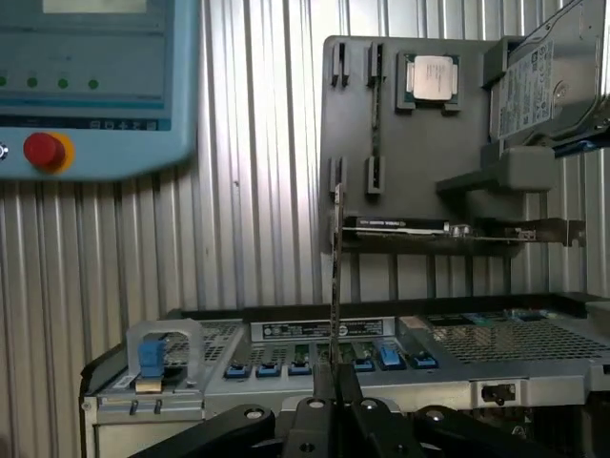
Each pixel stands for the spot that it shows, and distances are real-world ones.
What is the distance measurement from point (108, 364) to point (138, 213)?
0.617 ft

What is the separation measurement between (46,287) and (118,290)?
0.249ft

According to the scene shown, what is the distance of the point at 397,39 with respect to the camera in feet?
1.226

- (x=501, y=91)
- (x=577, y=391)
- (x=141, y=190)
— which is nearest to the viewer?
(x=577, y=391)

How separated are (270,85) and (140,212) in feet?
0.609

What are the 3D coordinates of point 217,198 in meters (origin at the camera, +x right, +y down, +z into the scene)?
(-0.089, -0.035, 0.386)

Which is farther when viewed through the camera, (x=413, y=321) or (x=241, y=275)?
(x=241, y=275)

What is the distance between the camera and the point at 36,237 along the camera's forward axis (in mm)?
384

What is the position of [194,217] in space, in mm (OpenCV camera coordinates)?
(-112, -17, 385)

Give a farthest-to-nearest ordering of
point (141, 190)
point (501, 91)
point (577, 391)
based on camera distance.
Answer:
point (141, 190) > point (501, 91) > point (577, 391)

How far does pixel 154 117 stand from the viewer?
0.346 meters

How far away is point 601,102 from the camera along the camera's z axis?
0.768ft

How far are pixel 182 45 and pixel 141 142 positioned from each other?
3.86 inches

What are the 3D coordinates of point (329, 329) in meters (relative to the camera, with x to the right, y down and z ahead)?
(0.025, 0.095, 0.372)

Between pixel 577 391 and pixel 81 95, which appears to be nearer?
pixel 577 391

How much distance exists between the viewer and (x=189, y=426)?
219 millimetres

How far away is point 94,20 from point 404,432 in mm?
420

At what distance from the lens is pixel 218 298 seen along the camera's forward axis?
1.266 ft

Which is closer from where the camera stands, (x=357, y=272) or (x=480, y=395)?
(x=480, y=395)

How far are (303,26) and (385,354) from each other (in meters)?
0.325

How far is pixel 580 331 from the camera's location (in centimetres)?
30.1

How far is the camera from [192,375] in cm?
24.0

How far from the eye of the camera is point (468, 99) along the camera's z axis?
14.73 inches
